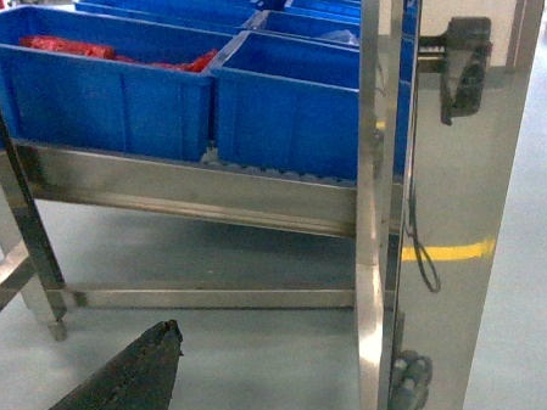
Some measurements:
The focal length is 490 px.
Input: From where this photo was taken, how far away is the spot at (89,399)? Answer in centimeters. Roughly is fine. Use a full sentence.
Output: From the viewpoint of this photo, the spot at (89,399) is 8 centimetres away.
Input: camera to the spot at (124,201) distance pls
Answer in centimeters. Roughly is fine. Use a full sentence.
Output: The estimated depth of the spot at (124,201) from the camera is 91 centimetres.
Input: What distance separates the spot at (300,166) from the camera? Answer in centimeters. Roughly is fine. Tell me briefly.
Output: The scene depth at the spot at (300,166) is 91 centimetres.
